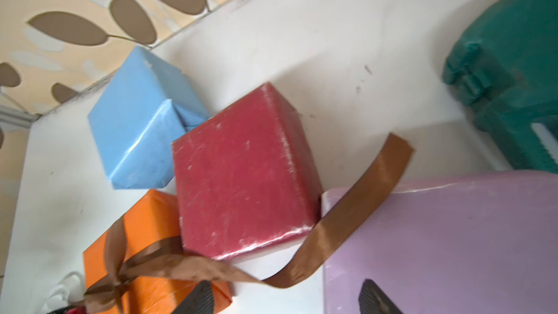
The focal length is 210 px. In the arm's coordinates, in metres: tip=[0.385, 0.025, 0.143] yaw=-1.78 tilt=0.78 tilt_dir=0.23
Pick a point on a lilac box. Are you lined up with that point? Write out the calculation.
Lilac box: at (448, 249)
Where the gripper would land if lowered vertically: (314, 270)
Offset right in the picture ≈ 0.078 m
Offset up in the picture ≈ 0.016 m
Picture right, in the arm's axes = (cos(yaw), sin(yaw)) = (cos(-1.78), sin(-1.78)) = (-0.208, -0.978)
Picture up, in the arm's axes = (-sin(yaw), cos(yaw)) = (0.978, -0.208)
Move = offset right × picture right + offset up × picture up = 0.078 × (-0.208, -0.978) + 0.016 × (0.978, -0.208) = (-0.001, -0.080) m
New position = tip + move = (0.385, 0.025) + (-0.001, -0.080) = (0.384, -0.055) m
Length of the move = √((-0.001)² + (-0.080)²) = 0.080 m
Lined up (within 0.02 m)? 0.080 ≥ 0.02, so no
